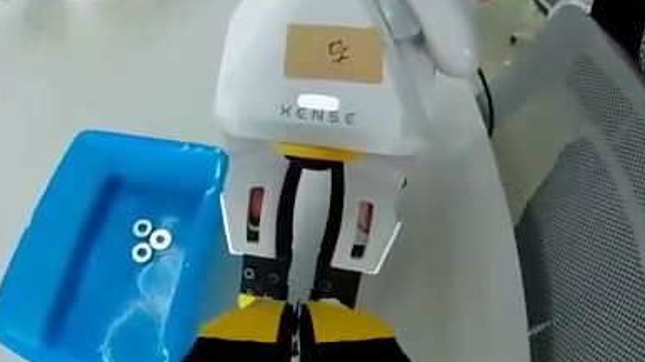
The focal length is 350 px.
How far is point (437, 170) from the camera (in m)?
0.291
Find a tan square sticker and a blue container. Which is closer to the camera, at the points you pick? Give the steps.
Tan square sticker: at (322, 50), depth ≈ 8.9 cm
Blue container: at (110, 324), depth ≈ 18.6 cm
Depths: 8.9 < 18.6
Answer: tan square sticker
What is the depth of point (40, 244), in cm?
18.2
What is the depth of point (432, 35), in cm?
9.2
